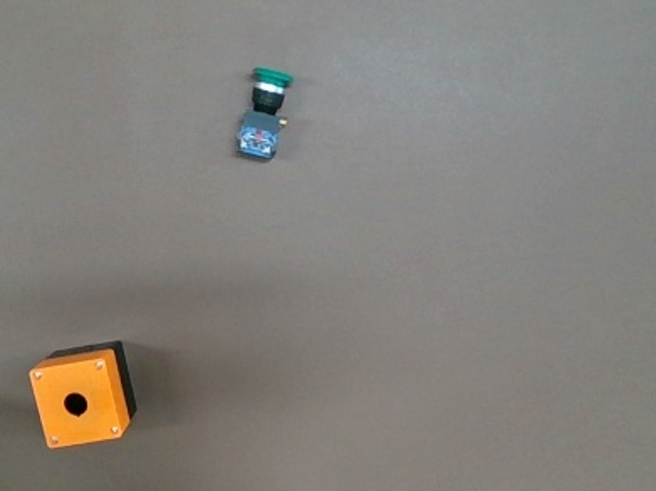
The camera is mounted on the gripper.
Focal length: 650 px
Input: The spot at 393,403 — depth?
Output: 0.658 m
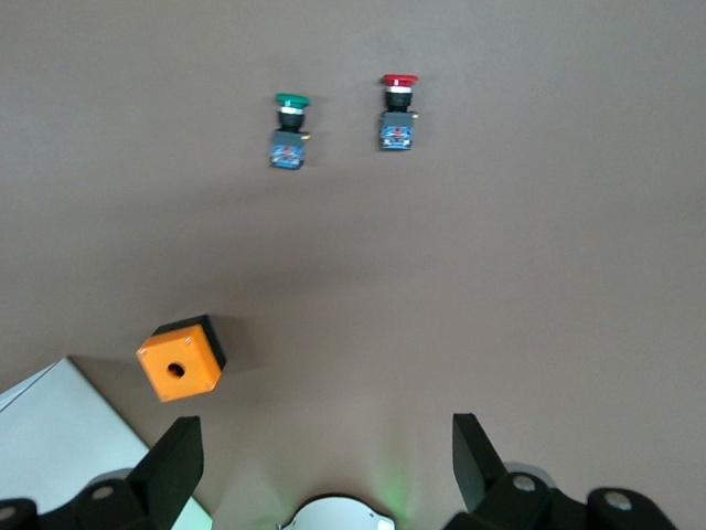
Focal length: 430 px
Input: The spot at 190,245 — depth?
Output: 0.536 m
